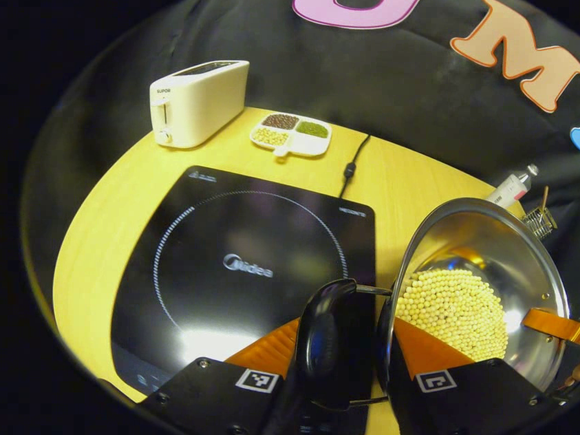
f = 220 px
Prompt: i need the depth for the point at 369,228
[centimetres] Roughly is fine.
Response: 25

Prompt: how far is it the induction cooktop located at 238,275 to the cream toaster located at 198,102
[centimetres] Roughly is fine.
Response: 32

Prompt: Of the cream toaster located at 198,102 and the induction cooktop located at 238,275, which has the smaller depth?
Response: induction cooktop

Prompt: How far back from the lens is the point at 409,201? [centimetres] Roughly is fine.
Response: 35

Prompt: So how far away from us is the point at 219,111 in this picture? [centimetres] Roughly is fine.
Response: 38

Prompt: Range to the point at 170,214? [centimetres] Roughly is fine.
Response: 23

